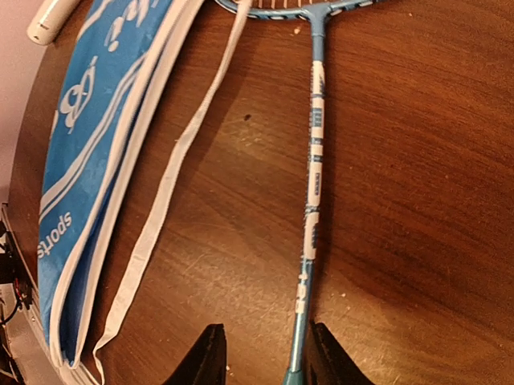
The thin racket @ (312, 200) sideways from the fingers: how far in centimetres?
Close to 2.3 cm right.
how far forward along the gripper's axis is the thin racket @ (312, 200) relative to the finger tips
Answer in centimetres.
5.7 cm.
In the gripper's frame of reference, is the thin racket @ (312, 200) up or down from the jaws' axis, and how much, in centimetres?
Move 2.9 cm up.
